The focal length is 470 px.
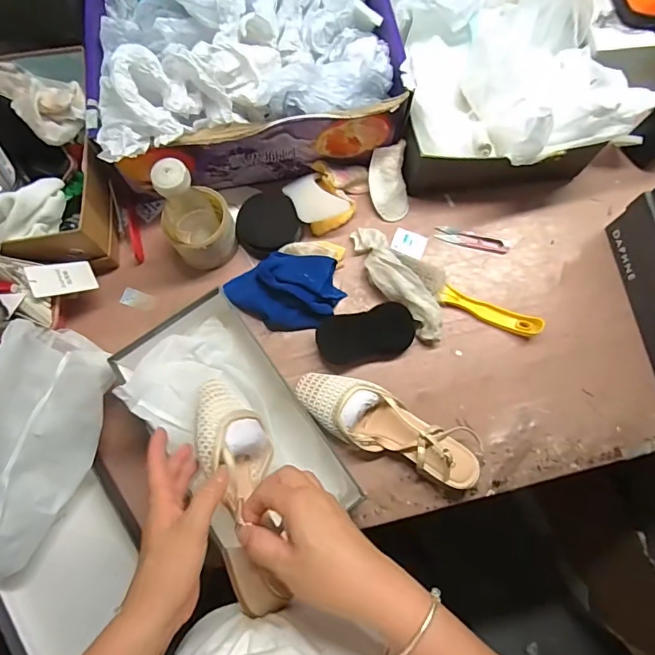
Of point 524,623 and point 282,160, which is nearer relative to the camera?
point 282,160

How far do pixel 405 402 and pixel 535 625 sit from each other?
0.921 meters

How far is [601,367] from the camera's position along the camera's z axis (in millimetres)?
625

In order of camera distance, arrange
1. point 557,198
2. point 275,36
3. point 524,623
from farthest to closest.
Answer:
point 524,623
point 557,198
point 275,36

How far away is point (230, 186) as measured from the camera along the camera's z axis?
26.76 inches

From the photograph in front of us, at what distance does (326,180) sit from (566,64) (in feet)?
1.135

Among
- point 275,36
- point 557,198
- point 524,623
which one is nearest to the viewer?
point 275,36

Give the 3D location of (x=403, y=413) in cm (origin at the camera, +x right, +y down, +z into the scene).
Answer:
(9.0, 10.3, 57.6)

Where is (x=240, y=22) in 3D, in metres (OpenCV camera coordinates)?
(-0.104, -0.364, 0.535)

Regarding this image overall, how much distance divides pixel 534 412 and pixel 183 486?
17.14 inches

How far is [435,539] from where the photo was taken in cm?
131.7

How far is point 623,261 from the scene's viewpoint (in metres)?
0.649

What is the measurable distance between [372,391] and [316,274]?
168mm

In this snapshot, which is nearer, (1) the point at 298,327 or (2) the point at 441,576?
(1) the point at 298,327

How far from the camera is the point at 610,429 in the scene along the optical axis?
0.601 metres

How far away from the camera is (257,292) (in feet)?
2.053

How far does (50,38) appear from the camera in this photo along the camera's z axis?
2.387 feet

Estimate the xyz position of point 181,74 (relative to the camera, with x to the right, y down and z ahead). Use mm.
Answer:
(-180, -311, 552)

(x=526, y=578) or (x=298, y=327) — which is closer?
(x=298, y=327)

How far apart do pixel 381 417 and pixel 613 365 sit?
1.018 ft

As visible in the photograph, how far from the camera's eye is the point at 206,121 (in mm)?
556

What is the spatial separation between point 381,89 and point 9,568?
2.353 ft

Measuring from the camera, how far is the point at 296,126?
0.574 meters
